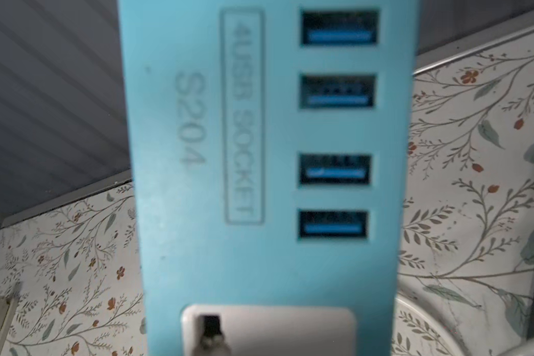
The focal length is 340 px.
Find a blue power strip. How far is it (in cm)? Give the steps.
Location: (271, 9)
Endpoints: (138, 212), (401, 212)
Size in pixels = 401 - 138 = 263 px
Actual size ~ 4.5 cm
Depth = focal length * actual size / size in pixels = 340 * 4.5 / 263 = 5.8 cm
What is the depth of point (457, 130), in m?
0.335
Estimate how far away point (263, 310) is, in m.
0.062
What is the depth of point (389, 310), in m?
0.061
